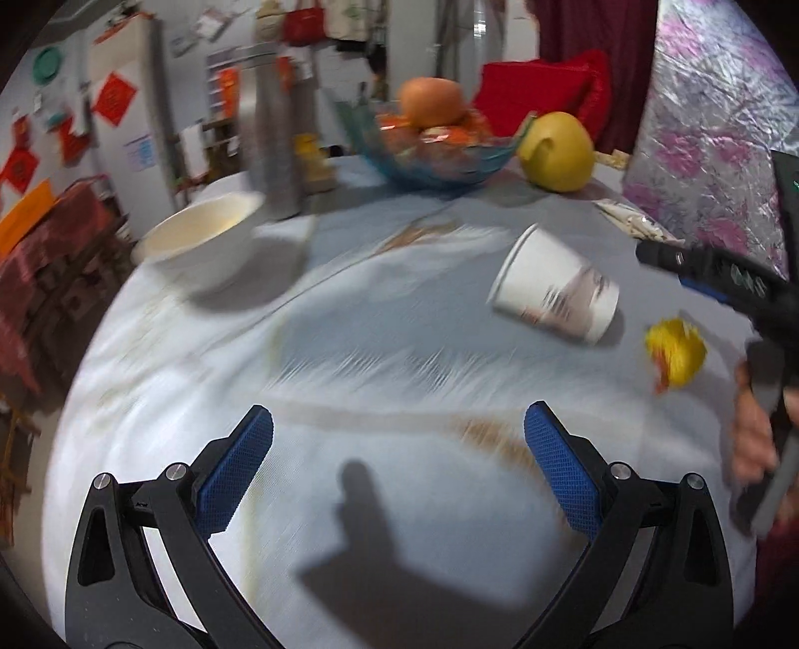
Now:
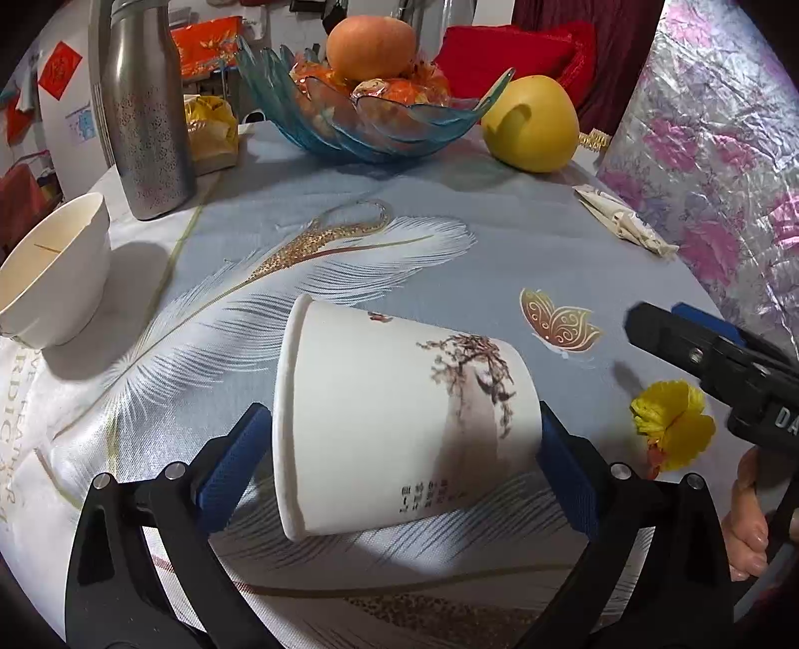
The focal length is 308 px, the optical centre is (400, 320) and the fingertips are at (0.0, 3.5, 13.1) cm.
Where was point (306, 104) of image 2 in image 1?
[390, 145]
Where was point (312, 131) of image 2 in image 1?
[393, 165]
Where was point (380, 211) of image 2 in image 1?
[453, 219]
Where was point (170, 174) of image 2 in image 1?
[289, 190]
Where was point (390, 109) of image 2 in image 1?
[451, 149]
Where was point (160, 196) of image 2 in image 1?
[281, 205]
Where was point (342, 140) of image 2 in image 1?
[417, 172]
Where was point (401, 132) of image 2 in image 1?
[460, 166]
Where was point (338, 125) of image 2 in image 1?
[413, 161]
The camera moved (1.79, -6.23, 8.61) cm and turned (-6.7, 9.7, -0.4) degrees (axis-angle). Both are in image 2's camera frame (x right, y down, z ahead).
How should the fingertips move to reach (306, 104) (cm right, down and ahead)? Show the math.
Match in image 1: (390, 145)
Lens distortion: too large to triangulate
Depth by eye ≈ 20.7 cm
Right of the camera ≈ -8.0 cm
Down from the camera ≈ -18.6 cm
Offset = (right, down, depth) − fingertips = (-8.0, -18.6, 20.7) − (0.0, 3.5, 13.1) = (-8.0, -22.1, 7.6) cm
Is that point where the fingertips would close? no
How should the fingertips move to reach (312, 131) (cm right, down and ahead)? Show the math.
Match in image 1: (393, 165)
Lens distortion: too large to triangulate
Depth by eye ≈ 22.6 cm
Right of the camera ≈ -7.7 cm
Down from the camera ≈ -16.6 cm
Offset = (right, down, depth) − fingertips = (-7.7, -16.6, 22.6) − (0.0, 3.5, 13.1) = (-7.7, -20.1, 9.5) cm
Is that point where the fingertips would close? no
